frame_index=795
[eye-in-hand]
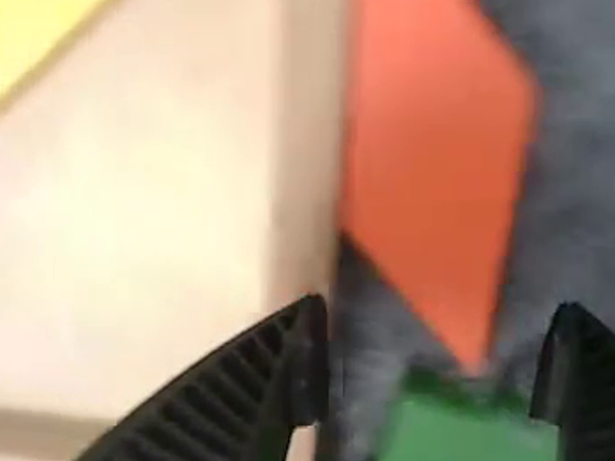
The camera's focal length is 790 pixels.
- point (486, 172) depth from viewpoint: 11.2 cm.
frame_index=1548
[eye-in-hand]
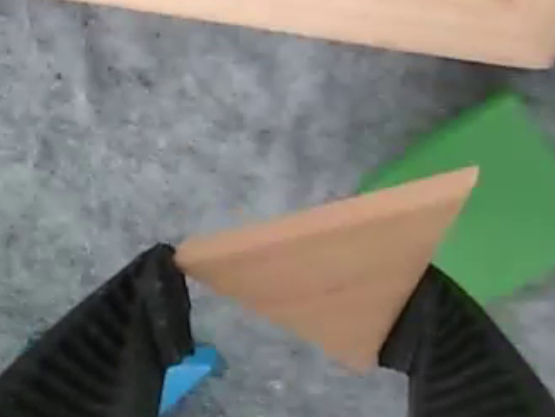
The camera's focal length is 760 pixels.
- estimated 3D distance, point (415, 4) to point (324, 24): 1.6 cm.
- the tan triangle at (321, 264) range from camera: 10.6 cm.
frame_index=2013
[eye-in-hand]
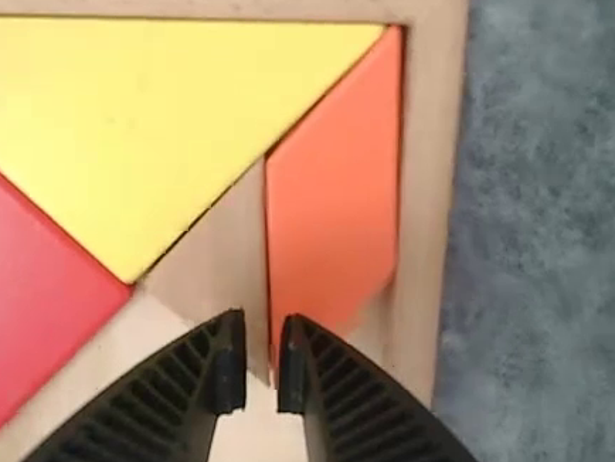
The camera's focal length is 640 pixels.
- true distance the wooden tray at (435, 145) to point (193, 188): 4.7 cm.
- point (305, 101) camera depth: 11.8 cm.
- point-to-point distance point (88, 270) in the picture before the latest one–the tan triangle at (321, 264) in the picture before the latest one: 8.2 cm.
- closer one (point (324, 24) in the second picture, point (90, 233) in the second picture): Point (324, 24) in the second picture.
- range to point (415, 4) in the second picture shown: 12.6 cm.
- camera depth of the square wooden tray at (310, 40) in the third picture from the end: 10.6 cm.
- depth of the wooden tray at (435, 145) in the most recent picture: 12.4 cm.
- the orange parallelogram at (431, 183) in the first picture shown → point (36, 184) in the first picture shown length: 6.1 cm.
